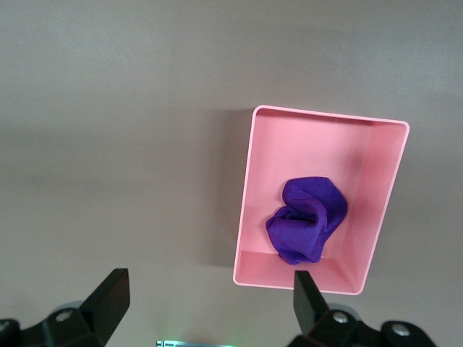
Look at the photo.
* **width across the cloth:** 12 cm
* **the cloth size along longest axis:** 19 cm
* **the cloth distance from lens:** 54 cm
